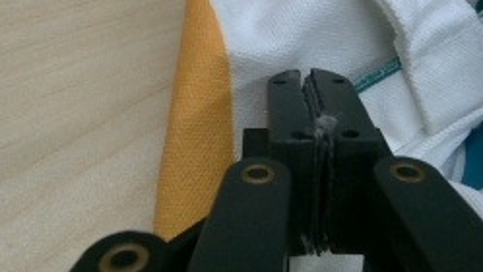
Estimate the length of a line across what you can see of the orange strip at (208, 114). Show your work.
Actual size ≈ 1.4 cm
Opposite edges: (171, 108), (231, 118)
Apparent size = √((231 - 171)² + (118 - 108)²) = 61 px
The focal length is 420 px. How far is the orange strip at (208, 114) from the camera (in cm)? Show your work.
Depth = focal length · actual size / apparent size = 420 · 1.4 / 61 = 9.6 cm
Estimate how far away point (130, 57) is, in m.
0.139
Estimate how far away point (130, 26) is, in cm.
14.4
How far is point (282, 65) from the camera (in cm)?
10.9
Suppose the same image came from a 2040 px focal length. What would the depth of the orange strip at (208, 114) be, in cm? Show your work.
Depth = focal length · actual size / apparent size = 2040 · 1.4 / 61 = 46.8 cm
